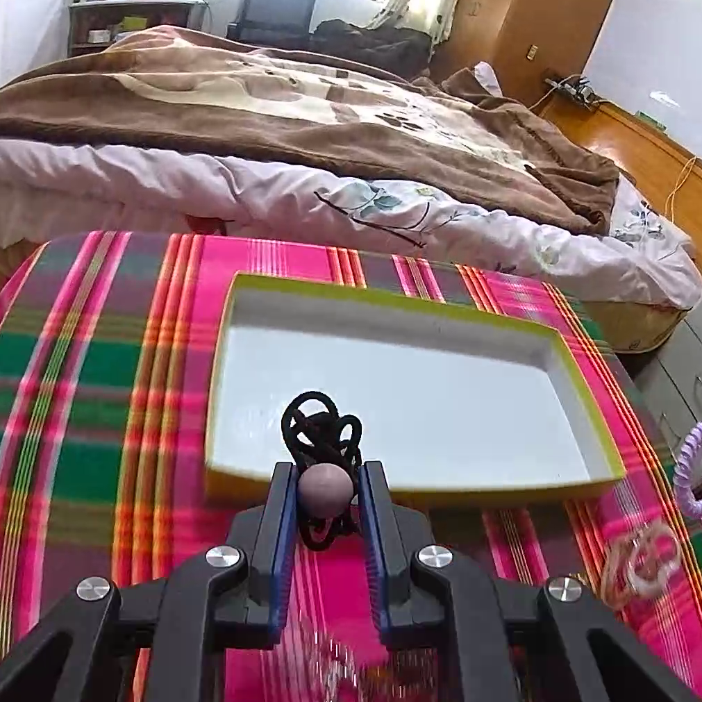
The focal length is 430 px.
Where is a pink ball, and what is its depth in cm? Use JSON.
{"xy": [326, 489], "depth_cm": 10.9}
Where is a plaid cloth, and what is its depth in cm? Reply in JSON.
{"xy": [79, 455], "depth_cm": 20.0}
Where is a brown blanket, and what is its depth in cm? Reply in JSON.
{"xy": [171, 88], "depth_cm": 71.4}
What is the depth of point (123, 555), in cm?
17.3
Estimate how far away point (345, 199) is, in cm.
61.5
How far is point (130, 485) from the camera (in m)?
0.20
